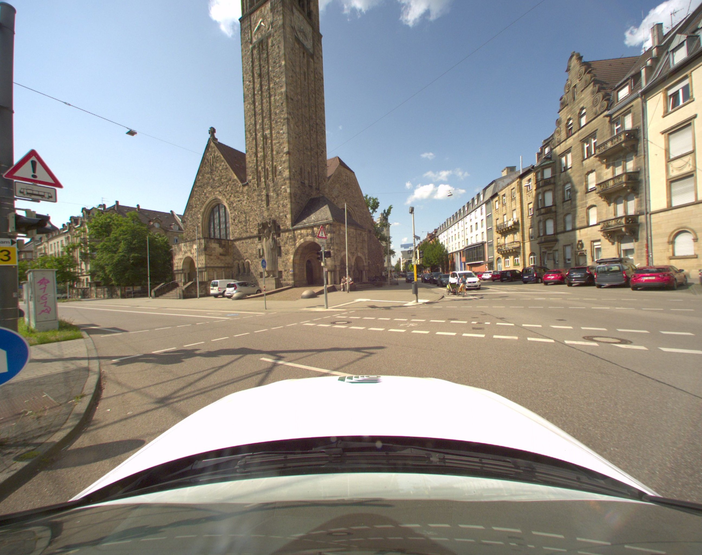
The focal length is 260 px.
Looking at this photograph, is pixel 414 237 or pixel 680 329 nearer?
pixel 680 329

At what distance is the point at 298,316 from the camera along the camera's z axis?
11583mm

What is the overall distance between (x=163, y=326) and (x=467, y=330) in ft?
34.4

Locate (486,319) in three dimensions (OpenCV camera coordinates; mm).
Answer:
(4346, 1428, 8722)

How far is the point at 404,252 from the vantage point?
16.8 m

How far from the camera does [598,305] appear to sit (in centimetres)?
1094

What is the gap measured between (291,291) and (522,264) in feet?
119

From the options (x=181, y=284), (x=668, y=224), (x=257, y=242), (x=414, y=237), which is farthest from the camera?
(x=181, y=284)

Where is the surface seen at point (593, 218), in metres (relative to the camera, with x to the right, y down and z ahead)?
(25.05, -6.03, 27.70)

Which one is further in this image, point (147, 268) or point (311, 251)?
point (147, 268)

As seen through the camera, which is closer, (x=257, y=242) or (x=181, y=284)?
(x=257, y=242)

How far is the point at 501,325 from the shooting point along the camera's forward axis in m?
7.66

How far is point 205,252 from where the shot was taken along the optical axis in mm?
30481

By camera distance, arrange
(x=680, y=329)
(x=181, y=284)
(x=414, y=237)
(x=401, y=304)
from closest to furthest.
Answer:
(x=680, y=329), (x=401, y=304), (x=414, y=237), (x=181, y=284)

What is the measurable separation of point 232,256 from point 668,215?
138ft

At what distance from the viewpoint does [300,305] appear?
53.5ft

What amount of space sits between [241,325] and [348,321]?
393cm

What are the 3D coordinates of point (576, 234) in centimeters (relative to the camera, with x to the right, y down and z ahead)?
(2512, -471, 2993)

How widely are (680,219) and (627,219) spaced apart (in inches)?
130

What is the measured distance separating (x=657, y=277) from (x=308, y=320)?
66.8 ft

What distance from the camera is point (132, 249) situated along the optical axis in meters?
36.5

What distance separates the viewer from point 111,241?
41073 millimetres

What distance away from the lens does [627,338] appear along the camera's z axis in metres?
5.75
